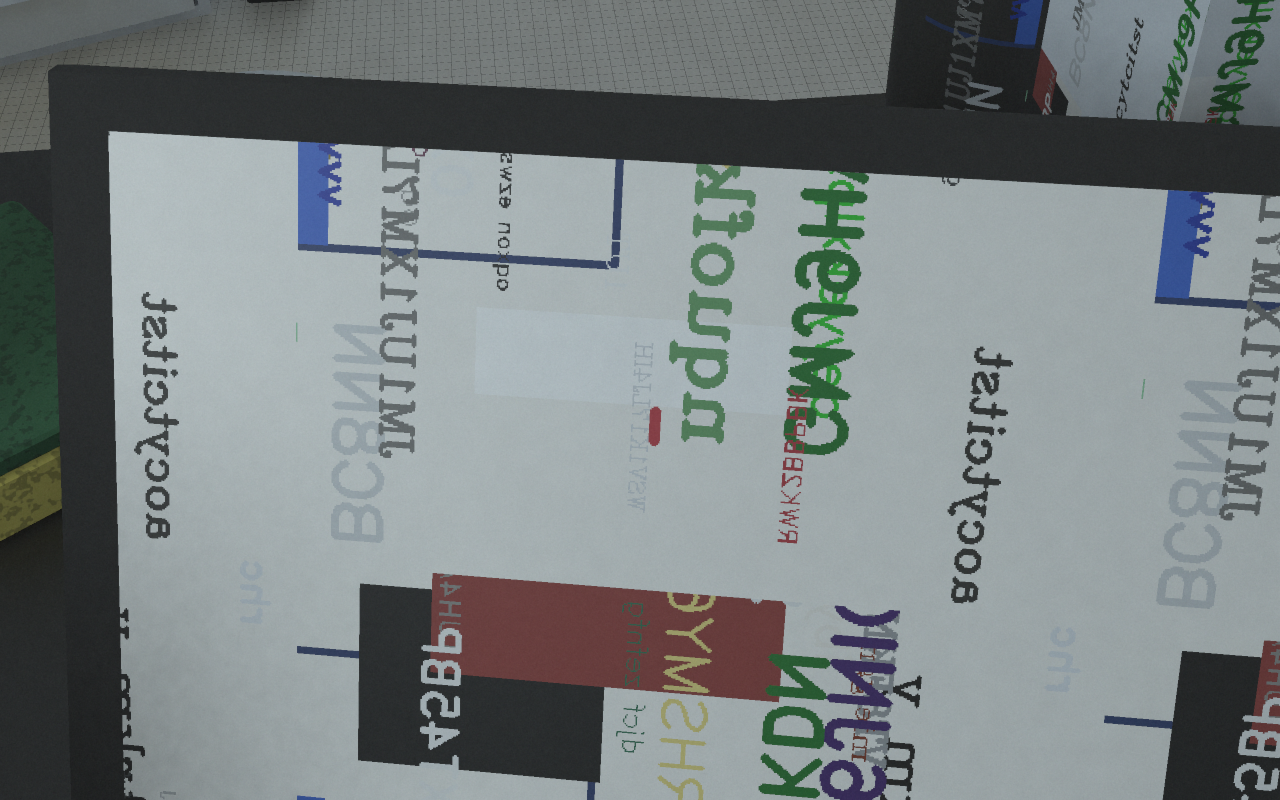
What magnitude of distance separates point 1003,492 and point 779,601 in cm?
3.6

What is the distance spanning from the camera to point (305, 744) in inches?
9.35

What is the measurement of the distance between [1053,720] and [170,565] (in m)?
0.133

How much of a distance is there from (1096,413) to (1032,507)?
16 millimetres

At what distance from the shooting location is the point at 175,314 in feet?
0.739

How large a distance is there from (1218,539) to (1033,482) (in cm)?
2.7

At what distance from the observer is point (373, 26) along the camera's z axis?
199.2cm

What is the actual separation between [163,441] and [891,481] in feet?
0.353

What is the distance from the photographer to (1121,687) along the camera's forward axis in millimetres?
222

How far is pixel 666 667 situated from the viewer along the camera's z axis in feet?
0.751

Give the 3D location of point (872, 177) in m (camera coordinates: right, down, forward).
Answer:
(0.032, -0.030, 0.211)

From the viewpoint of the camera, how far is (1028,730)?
22.5 centimetres

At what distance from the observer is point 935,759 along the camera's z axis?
0.227 m

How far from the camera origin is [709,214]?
214 millimetres

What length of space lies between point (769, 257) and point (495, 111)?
43mm

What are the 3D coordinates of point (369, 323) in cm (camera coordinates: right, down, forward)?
(-3.9, -1.1, 22.3)

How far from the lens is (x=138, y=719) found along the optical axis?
0.240m

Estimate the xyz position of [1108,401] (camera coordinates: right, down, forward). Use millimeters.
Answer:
(65, 0, 214)
